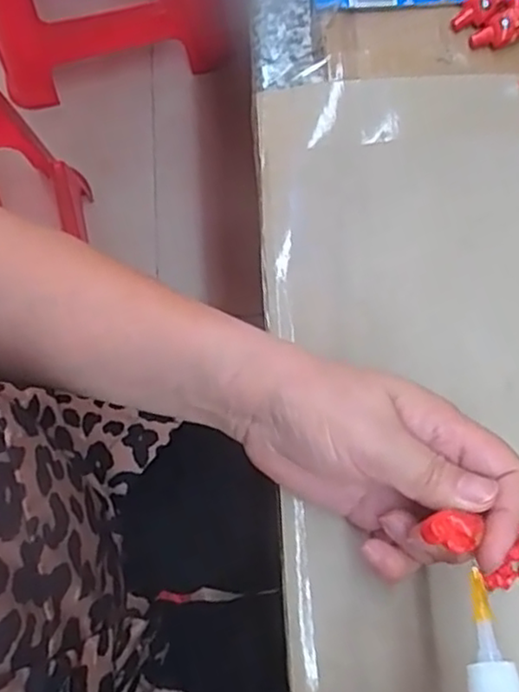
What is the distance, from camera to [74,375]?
0.306 m

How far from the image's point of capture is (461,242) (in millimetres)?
339

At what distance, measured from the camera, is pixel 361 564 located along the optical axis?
309 millimetres

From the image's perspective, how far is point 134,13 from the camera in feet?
3.453

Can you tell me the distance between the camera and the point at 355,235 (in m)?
0.343

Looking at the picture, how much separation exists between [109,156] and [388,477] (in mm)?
1126

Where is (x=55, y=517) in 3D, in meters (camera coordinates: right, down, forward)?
(-0.075, 0.063, 0.252)

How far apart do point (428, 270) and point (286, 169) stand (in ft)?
0.292

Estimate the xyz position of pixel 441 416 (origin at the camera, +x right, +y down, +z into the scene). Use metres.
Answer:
(0.072, 0.028, 0.266)

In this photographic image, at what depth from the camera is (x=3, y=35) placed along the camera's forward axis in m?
1.103

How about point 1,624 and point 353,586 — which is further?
point 353,586

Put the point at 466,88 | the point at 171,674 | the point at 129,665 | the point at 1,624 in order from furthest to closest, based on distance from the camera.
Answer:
the point at 171,674 > the point at 466,88 > the point at 129,665 > the point at 1,624

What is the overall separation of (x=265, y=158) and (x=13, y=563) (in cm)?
22.7

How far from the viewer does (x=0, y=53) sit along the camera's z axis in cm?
113.8

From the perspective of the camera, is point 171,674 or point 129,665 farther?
point 171,674

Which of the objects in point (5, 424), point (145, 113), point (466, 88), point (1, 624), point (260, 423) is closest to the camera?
point (1, 624)

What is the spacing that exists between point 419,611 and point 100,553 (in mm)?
142

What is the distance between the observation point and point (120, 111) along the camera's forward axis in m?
1.222

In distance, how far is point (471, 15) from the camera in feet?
1.189

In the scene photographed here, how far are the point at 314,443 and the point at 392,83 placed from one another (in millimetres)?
206

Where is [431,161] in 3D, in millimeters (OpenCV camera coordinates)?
(88, -95, 349)

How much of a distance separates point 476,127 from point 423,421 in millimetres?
177

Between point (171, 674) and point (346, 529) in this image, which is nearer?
point (346, 529)
